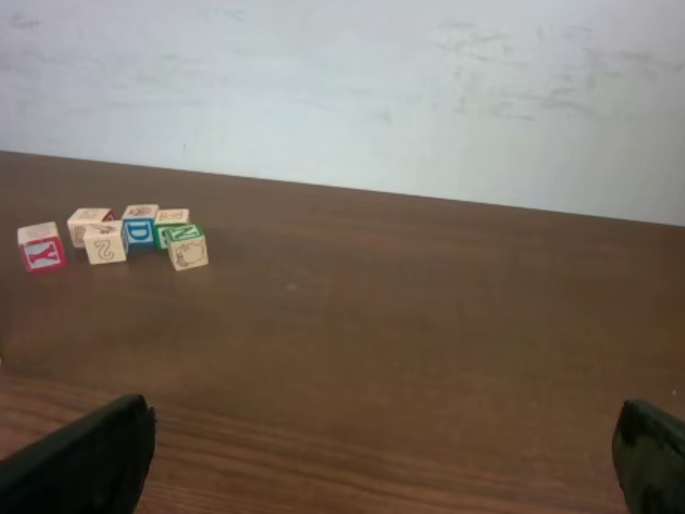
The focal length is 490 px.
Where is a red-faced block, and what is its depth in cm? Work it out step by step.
Location: (39, 240)
Edges: (36, 226), (47, 271)
Size in the image = √((47 - 36)² + (271 - 226)²) = 46 px
Actual size ≈ 4.1 cm
Distance from the camera = focal length · actual size / size in the image = 490 · 4.1 / 46 = 43.7 cm
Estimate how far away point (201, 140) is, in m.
0.636
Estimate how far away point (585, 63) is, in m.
0.528
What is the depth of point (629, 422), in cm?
9.0
